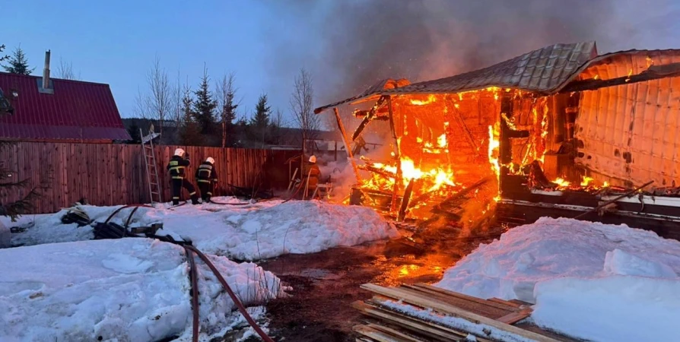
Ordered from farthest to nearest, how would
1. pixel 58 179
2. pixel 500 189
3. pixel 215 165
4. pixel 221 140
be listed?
1. pixel 221 140
2. pixel 215 165
3. pixel 58 179
4. pixel 500 189

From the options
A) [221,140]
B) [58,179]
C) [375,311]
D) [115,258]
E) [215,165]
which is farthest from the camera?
[221,140]

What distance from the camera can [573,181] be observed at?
31.1 feet

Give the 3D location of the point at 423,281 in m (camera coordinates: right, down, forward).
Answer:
(1.16, 1.54, 5.89)

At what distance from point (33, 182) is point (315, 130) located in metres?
19.3

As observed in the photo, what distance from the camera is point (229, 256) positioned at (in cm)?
727

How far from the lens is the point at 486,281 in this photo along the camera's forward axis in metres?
4.93

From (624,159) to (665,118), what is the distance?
1077 millimetres

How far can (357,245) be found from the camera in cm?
849

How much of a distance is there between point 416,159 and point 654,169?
21.2 ft

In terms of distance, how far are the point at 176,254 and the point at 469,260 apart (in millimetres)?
3974

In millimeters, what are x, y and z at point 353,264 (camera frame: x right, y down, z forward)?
(219, 1534, 6973)

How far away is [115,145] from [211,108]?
54.1 feet

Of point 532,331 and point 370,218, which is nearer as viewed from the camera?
point 532,331

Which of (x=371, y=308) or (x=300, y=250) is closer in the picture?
(x=371, y=308)

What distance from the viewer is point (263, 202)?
13.4m

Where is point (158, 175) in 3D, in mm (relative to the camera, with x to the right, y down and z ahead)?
(-5931, 137, 13844)

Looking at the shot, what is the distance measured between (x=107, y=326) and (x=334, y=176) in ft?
51.3

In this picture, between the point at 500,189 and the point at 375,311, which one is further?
the point at 500,189

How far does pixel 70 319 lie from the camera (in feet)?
12.0

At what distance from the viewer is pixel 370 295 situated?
5.32 m

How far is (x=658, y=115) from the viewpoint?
7703 millimetres

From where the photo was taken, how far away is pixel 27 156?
11422mm
